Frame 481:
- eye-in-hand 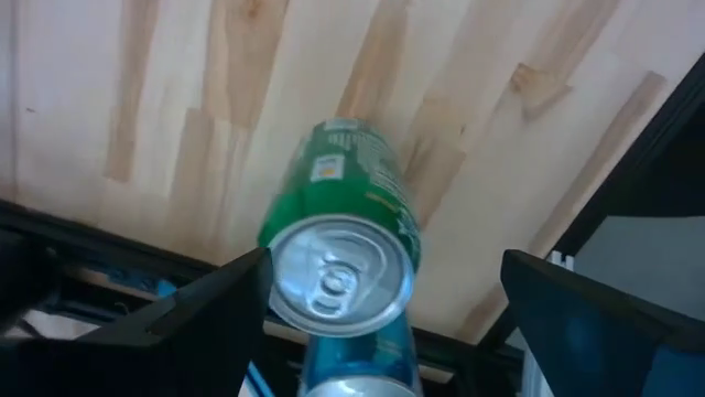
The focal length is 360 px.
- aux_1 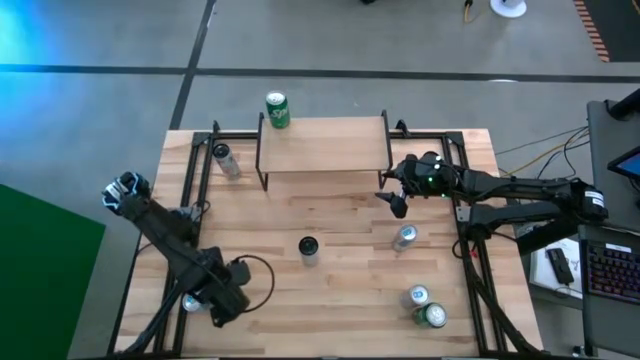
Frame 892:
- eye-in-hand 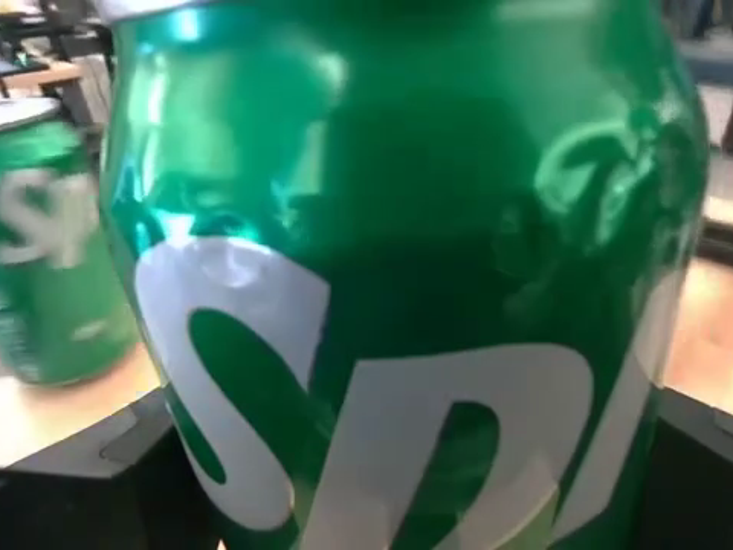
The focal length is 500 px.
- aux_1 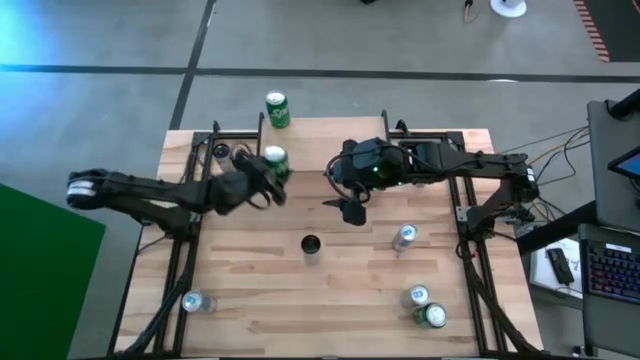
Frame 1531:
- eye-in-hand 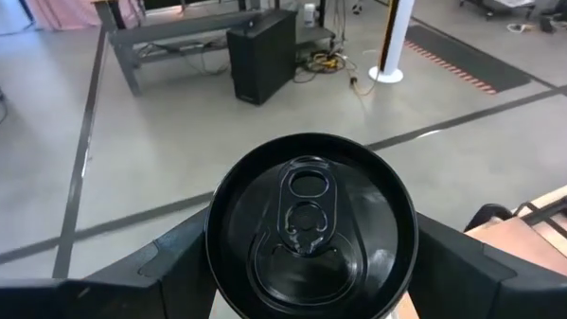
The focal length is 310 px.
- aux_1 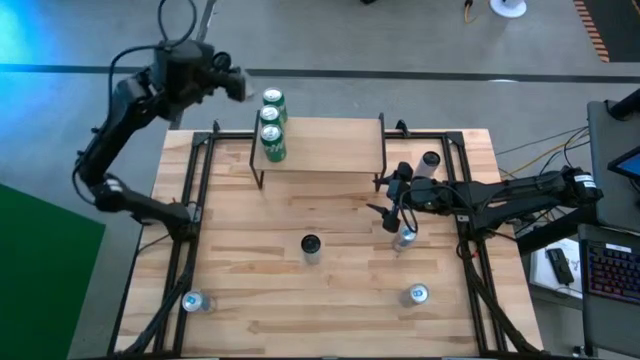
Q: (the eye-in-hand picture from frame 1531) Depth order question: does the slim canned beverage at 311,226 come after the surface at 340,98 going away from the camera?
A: no
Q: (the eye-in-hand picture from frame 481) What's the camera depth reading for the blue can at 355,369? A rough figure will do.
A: approximately 14 cm
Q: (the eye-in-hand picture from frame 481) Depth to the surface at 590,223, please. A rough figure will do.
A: approximately 26 cm
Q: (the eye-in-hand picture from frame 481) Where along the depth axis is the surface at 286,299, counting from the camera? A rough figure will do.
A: approximately 12 cm
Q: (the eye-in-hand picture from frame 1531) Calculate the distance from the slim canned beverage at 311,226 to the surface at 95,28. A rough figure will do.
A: approximately 468 cm
